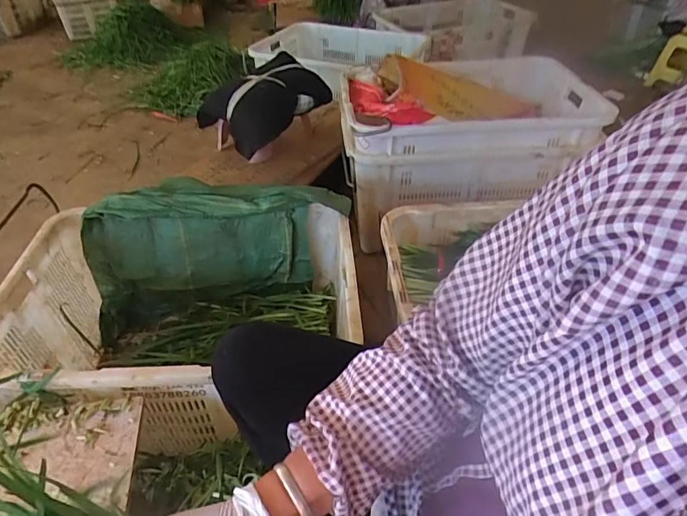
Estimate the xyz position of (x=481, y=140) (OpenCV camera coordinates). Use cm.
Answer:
(34.9, -29.8, 120.5)

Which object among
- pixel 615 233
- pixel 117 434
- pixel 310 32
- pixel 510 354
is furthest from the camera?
pixel 310 32

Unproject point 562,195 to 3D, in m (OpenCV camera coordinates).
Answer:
(0.140, -0.040, 0.306)

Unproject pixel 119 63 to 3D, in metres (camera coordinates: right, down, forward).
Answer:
(-1.041, -0.899, 2.065)

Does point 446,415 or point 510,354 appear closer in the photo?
point 510,354

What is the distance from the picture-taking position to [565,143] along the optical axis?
1.258m

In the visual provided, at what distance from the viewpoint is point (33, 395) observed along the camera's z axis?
0.688 metres

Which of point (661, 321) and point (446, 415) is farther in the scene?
point (446, 415)

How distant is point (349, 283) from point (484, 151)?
609 millimetres

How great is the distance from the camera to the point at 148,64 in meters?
2.052

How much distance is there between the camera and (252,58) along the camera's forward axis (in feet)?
5.011

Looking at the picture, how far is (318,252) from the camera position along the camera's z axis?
3.671ft

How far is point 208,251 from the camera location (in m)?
1.047

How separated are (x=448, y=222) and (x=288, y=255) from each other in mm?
377

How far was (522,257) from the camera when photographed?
334 mm

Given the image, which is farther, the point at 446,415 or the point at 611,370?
the point at 446,415

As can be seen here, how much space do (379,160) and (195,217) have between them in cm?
50.6

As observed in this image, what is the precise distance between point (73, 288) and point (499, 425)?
3.261 ft

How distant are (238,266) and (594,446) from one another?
36.56 inches

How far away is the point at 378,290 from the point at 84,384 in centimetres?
81.7

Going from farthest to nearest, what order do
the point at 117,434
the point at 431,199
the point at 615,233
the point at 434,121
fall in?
the point at 431,199 > the point at 434,121 > the point at 117,434 > the point at 615,233

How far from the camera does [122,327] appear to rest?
115.5cm

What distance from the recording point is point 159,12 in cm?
192.3
